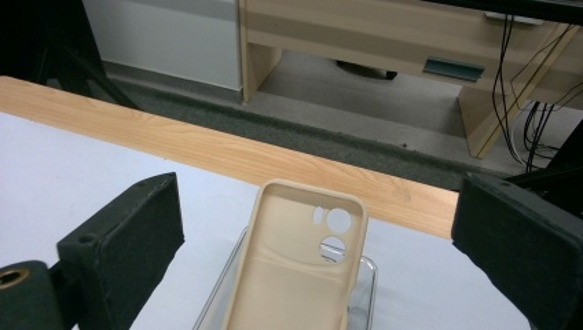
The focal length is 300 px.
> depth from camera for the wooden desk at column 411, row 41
116 cm
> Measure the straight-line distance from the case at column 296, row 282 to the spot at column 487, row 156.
156 cm
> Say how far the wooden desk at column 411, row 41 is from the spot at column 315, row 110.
59 cm
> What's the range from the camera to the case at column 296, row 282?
21 cm
